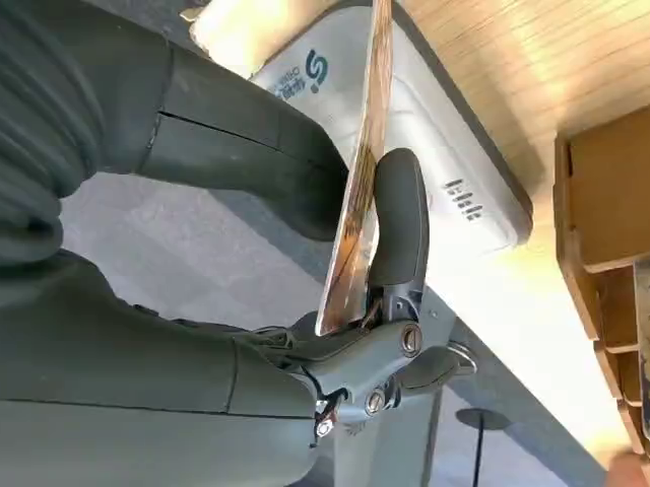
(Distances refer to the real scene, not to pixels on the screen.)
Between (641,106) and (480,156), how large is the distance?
2.51 inches

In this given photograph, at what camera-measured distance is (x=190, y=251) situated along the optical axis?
66.49 inches

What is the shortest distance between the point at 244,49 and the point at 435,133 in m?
0.092

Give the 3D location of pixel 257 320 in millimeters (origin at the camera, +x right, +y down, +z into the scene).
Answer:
(-293, 340, 1975)

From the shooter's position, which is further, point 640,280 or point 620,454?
point 620,454

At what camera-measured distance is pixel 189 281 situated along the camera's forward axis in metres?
1.867

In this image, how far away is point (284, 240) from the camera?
1501mm

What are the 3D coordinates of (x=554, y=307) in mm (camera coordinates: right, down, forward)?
(141, 40, 257)

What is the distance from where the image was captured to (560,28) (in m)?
0.148

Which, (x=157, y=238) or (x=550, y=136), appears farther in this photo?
(x=157, y=238)

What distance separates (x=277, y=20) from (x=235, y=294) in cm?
174.1

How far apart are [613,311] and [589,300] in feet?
0.041

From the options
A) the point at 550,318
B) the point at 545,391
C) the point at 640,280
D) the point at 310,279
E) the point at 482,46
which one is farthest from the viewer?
the point at 310,279

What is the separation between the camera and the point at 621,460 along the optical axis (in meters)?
0.379

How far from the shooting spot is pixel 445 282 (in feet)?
0.886

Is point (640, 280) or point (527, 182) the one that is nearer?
point (640, 280)

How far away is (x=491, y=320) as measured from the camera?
0.286 metres

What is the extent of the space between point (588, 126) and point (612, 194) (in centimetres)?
4.1

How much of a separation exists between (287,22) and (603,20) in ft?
0.382

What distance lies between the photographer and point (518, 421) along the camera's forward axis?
202.5 cm

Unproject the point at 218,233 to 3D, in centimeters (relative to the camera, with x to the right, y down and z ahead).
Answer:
(-36.3, -3.3, 156.3)

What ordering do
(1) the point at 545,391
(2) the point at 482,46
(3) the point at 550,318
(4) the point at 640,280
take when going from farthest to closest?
(1) the point at 545,391 > (3) the point at 550,318 > (2) the point at 482,46 > (4) the point at 640,280

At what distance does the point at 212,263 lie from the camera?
1.715 meters
